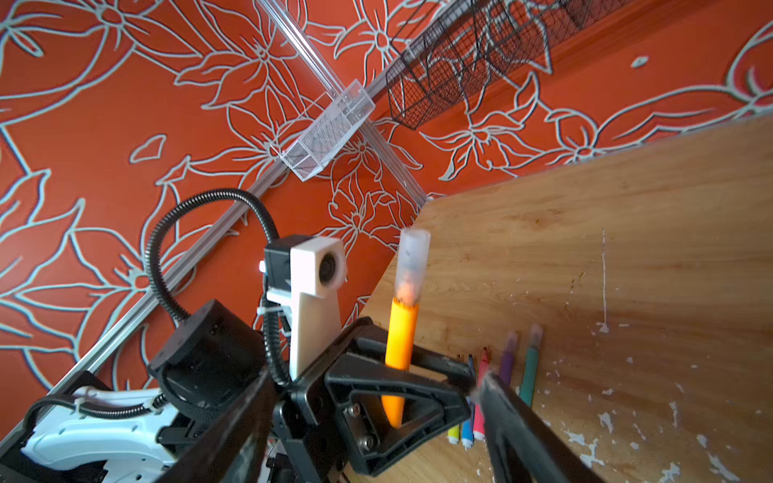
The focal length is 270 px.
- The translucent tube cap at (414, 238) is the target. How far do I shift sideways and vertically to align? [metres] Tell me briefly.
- Translate 0.020 metres right and 0.024 metres up.
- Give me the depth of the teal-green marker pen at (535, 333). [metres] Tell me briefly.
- About 0.407 metres.
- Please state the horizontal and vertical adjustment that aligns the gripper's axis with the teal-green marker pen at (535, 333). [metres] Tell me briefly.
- Move 0.242 metres right and 0.221 metres down.
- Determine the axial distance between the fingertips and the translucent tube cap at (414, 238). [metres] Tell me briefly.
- Around 0.059 metres forward.
